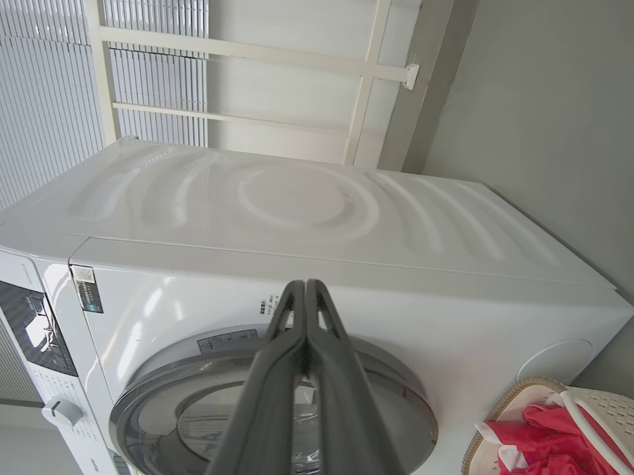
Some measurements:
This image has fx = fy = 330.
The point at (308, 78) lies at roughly 103.0 cm from the camera.
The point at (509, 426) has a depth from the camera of 45.6 cm.
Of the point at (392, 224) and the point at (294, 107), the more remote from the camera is the point at (294, 107).
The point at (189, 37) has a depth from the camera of 86.6 cm.
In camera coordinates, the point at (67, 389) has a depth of 45.2 cm.
